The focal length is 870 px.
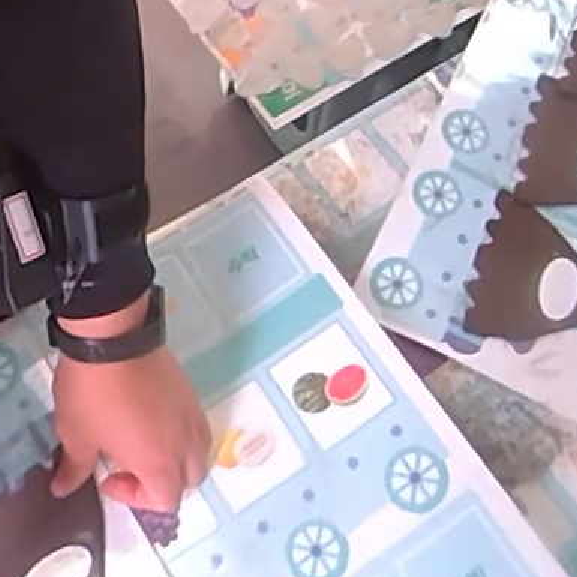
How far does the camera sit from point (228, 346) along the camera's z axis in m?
0.628

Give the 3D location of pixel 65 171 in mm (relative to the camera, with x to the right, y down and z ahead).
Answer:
(-116, -61, 443)

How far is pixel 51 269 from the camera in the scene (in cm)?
45.5

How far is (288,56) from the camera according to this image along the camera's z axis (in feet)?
3.677

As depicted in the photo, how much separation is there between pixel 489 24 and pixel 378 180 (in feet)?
0.741

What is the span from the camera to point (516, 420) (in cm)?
62.8

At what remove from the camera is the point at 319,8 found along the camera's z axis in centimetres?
115.7

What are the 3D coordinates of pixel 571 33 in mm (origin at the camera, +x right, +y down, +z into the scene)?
(259, -234, 785)

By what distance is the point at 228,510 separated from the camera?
1.924ft

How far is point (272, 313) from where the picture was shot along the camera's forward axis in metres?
0.636

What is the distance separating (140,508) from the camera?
0.576 m

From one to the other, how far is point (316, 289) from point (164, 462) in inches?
6.84

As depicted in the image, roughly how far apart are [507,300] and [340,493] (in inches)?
7.49

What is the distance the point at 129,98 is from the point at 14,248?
0.099 meters

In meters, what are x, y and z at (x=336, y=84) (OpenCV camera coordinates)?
(0.063, -0.271, 1.133)

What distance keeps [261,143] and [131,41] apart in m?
1.178

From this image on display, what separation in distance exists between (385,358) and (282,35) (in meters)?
0.653

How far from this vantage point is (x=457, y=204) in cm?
69.6

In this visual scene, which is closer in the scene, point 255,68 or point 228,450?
point 228,450
